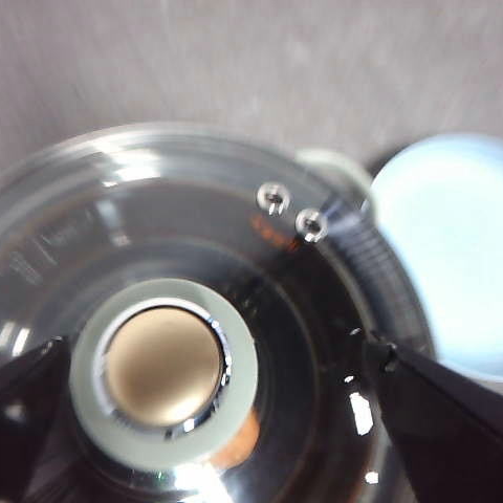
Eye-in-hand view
The breadth of the knob @ (163, 367) is about 1.6 in.
From where the picture was taken, the knob @ (163, 367) is about 6.4 in away.
